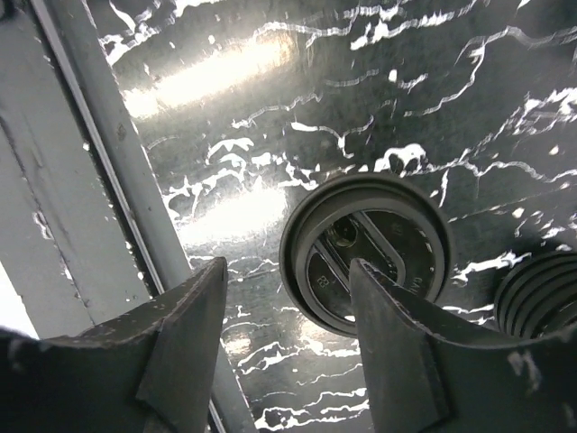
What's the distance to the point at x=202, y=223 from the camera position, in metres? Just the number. 0.286
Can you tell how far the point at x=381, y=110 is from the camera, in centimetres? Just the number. 25.4
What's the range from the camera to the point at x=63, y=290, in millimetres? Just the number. 307
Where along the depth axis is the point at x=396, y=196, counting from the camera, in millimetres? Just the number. 163
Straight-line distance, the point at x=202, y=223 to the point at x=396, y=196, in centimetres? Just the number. 17.2
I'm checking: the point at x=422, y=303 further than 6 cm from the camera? yes
